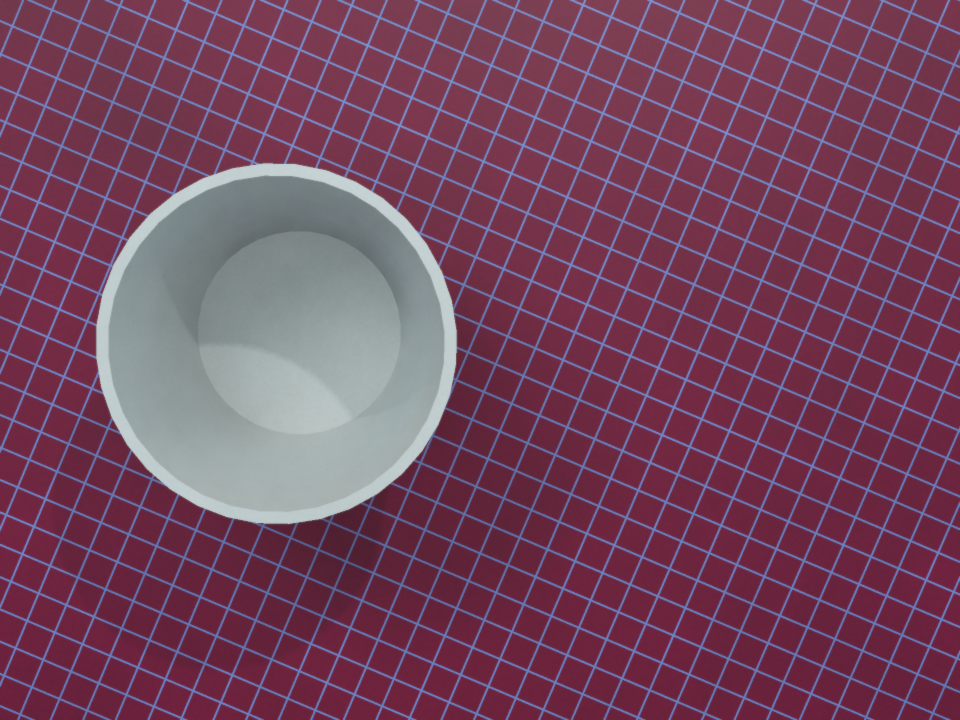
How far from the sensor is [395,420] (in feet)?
2.05

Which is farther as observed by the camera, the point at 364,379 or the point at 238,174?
the point at 364,379

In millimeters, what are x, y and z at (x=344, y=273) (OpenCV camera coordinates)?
(-38, -24, 662)

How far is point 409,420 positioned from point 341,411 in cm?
5.9

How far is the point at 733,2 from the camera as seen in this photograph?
2.173 ft

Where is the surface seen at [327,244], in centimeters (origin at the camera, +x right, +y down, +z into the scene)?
(-4.3, -3.2, 66.2)

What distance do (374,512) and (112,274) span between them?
12.1 centimetres

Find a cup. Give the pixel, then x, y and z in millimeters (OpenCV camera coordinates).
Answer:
[276,343], at (-57, -5, 663)

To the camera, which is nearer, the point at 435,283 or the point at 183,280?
the point at 435,283

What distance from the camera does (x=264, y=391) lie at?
664 millimetres

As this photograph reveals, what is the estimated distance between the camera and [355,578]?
26.39 inches

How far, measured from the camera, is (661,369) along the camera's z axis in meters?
0.67

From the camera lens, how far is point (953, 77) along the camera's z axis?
663mm

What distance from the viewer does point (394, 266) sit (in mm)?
634

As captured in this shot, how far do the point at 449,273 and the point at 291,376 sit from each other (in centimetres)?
5.3

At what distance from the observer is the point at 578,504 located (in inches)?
26.35

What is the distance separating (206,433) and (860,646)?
0.20 m

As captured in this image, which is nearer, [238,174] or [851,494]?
[238,174]
